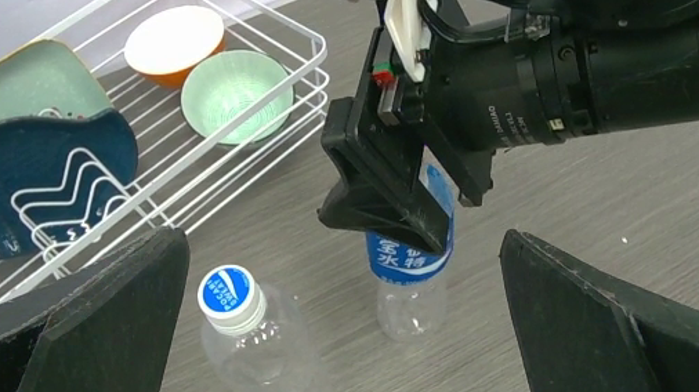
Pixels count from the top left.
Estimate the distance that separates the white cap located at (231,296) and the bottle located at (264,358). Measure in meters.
0.054

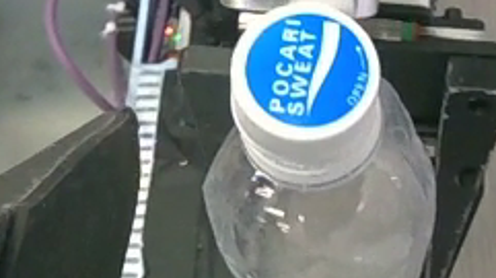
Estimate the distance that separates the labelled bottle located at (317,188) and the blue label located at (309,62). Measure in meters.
0.034

